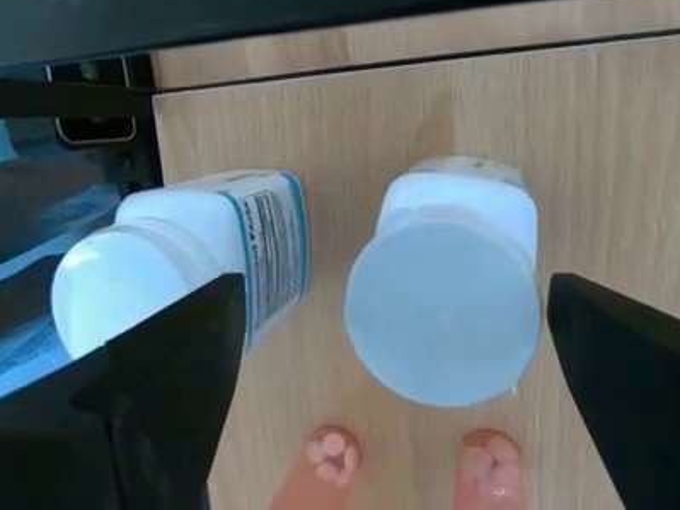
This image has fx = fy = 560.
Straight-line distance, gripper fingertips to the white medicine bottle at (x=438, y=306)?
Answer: 0.7 centimeters.
